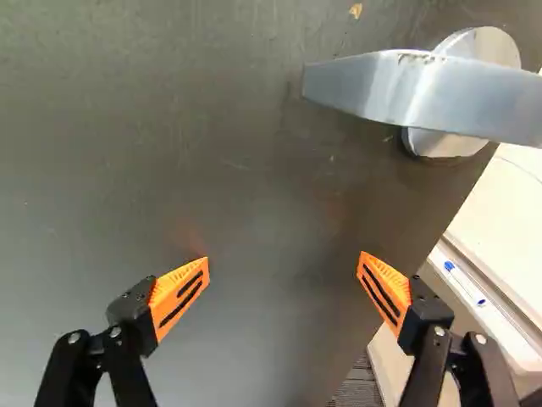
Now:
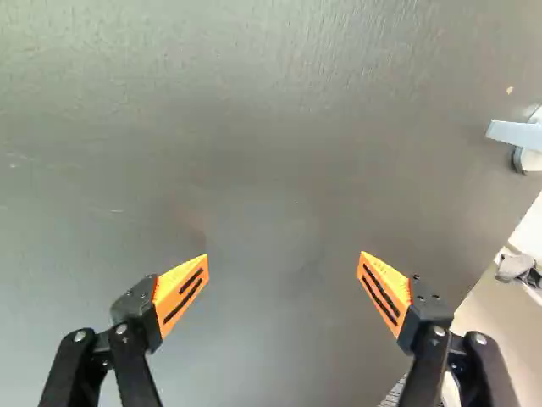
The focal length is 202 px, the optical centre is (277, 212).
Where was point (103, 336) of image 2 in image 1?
on the gripper
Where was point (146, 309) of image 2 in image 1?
on the gripper
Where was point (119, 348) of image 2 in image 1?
on the gripper
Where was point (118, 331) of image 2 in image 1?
on the gripper
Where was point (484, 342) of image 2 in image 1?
on the gripper
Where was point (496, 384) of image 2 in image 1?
on the gripper
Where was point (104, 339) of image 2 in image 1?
on the gripper
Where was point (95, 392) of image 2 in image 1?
on the gripper
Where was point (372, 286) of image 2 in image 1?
on the gripper
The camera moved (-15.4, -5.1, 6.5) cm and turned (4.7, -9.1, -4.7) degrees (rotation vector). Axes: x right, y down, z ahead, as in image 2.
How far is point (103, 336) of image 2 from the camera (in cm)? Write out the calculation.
In image 1: it moves with the camera, so can't triangulate
Depth by eye: about 10.6 cm
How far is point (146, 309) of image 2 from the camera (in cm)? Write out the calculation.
In image 1: it moves with the camera, so can't triangulate
Depth by eye: about 11.4 cm
